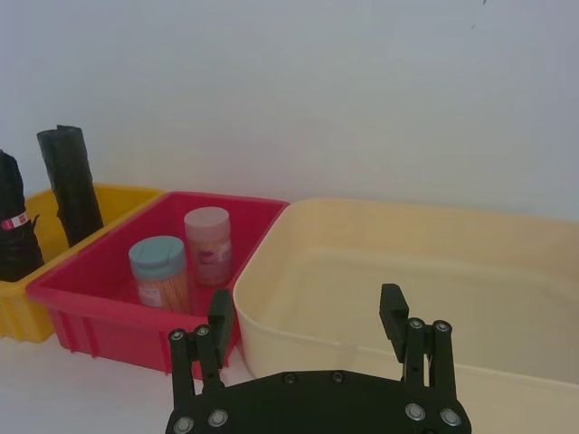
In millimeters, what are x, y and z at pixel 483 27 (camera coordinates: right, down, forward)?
(207, -204, 378)

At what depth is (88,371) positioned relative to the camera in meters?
0.306

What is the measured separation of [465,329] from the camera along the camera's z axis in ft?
1.167

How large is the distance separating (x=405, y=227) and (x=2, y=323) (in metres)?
0.435

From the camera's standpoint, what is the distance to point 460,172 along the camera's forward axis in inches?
17.78

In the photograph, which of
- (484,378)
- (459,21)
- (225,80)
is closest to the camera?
(484,378)

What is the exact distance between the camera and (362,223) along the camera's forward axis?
0.451m

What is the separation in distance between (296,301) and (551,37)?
38.6 centimetres

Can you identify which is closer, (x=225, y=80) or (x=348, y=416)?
(x=348, y=416)

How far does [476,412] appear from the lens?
231 millimetres

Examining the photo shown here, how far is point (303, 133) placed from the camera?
48.0 centimetres

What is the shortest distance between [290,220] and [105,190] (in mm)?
287

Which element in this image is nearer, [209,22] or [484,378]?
[484,378]

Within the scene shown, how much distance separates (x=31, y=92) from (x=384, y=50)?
1.721 ft

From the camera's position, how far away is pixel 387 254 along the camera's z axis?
0.454m

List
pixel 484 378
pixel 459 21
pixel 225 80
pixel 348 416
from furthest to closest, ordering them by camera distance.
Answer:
pixel 225 80 → pixel 459 21 → pixel 484 378 → pixel 348 416

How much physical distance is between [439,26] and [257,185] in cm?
30.3

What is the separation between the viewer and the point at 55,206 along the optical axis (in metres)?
0.473

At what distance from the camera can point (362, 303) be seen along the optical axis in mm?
388

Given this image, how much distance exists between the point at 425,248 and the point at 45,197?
494mm

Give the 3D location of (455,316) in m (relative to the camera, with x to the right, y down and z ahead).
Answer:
(0.173, 0.104, 0.372)

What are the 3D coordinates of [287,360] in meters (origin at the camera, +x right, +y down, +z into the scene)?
(-0.003, 0.099, 0.245)

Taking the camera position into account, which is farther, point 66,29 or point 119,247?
point 66,29
